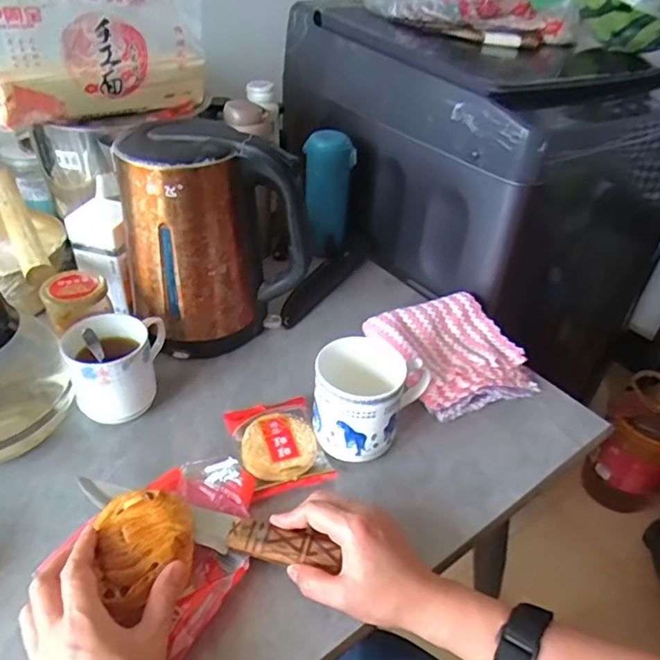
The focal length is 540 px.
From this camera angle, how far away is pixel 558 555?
1134 mm

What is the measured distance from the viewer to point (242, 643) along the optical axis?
1.346 feet

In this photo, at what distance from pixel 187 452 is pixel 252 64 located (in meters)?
0.80

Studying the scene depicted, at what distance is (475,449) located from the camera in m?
0.57

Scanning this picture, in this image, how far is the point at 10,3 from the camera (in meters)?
0.51

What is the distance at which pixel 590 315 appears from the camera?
1.46 m

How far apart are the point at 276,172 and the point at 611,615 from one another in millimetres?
1037

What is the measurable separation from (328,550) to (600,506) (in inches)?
40.26

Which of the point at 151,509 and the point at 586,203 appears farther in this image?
the point at 586,203

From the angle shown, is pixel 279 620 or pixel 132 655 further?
pixel 279 620

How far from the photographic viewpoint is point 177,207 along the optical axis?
530mm

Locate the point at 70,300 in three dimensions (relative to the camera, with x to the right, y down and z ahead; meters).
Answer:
(-0.263, -0.030, 0.551)

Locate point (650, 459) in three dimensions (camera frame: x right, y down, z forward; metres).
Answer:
(0.678, 0.275, 1.151)

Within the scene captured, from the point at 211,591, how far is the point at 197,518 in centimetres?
6.5

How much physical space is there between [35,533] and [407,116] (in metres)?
0.72

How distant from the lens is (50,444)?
0.54 metres

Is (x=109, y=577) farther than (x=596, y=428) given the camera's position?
No

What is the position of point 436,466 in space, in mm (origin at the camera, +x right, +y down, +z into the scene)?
(107, 138, 548)

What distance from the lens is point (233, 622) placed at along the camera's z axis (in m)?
0.42

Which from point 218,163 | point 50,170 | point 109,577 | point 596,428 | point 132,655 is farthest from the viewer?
point 50,170

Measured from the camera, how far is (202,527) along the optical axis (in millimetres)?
457

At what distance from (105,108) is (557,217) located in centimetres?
104.7

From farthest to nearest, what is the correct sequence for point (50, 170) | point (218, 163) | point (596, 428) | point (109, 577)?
point (50, 170) > point (596, 428) > point (218, 163) > point (109, 577)
